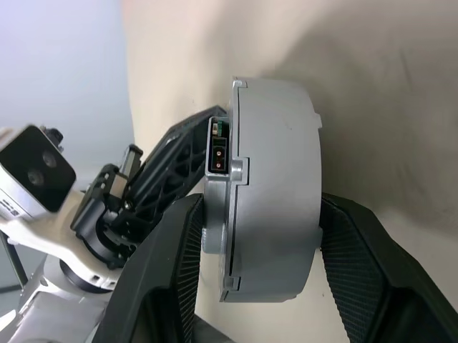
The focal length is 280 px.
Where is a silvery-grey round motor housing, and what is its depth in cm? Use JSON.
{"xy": [262, 196], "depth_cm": 7.9}
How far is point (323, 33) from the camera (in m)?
0.11
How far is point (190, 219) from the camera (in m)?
0.08
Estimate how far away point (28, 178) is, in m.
0.13
